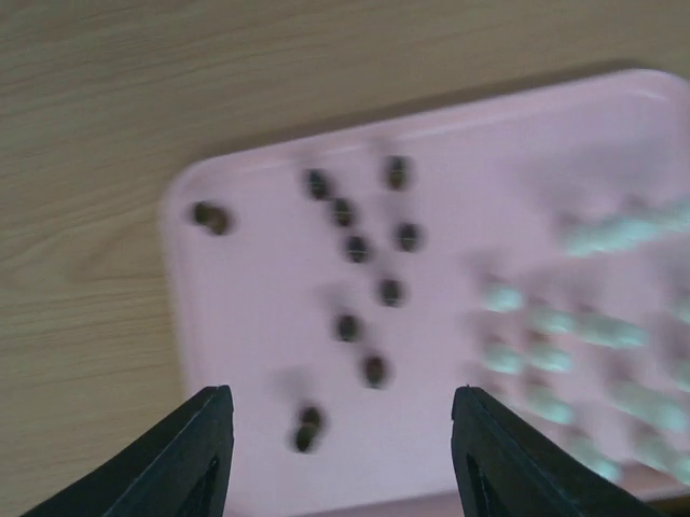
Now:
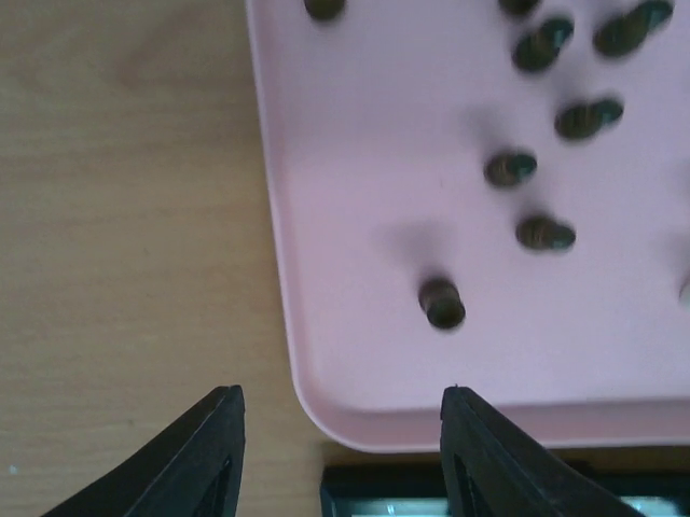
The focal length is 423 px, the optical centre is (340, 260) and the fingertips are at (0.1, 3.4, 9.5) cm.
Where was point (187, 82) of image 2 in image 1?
[127, 276]
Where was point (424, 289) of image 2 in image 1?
[300, 418]
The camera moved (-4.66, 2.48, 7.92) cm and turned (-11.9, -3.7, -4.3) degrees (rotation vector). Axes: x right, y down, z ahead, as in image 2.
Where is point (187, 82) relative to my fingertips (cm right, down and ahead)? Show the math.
Match in image 1: (127, 276)
Lens distortion: small
Without the rotation = (127, 276) rotated by (11.9, 3.7, 4.3) degrees = (160, 173)
Shift in y = 173 - 82 = 91 px
Pixels from centre = 173 - 260 = -87 px
Depth = (focal length * move down - pixels from centre * move ahead) / shift = (423 * 2.48 - (-87) * 7.92) / 91 = (1049.04 - (-689.04)) / 91 = 1738.08 / 91 = 19.1 cm
Right of the camera = (x - centre x) * depth / focal length = (187 - 340) * 19.1 / 423 = -6.9 cm
Down from the camera = (y - centre y) * depth / focal length = (82 - 260) * 19.1 / 423 = -8.0 cm
Offset = (right, down, depth) - fingertips = (-6.9, -8.0, 19.1) - (0.1, 3.4, 9.5) = (-7.0, -11.4, 9.6) cm
Between the fingers? no
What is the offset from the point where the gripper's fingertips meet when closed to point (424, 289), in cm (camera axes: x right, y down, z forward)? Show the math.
Match in image 1: (300, 418)
Lens distortion: small
Without the rotation = (300, 418) rotated by (11.9, 3.7, 4.3) degrees = (321, 321)
Shift in x = 321 - 424 = -103 px
Pixels from centre = 321 - 340 = -19 px
Depth = (focal length * move right - pixels from centre * move ahead) / shift = (423 * (-4.66) - (-19) * 7.92) / (-103) = (-1971.18 - (-150.48)) / (-103) = -1820.7 / (-103) = 17.7 cm
Right of the camera = (x - centre x) * depth / focal length = (424 - 340) * 17.7 / 423 = 3.5 cm
Down from the camera = (y - centre y) * depth / focal length = (289 - 260) * 17.7 / 423 = 1.2 cm
Offset = (right, down, depth) - fingertips = (3.5, 1.2, 17.7) - (0.1, 3.4, 9.5) = (3.4, -2.2, 8.2) cm
Between the fingers? no
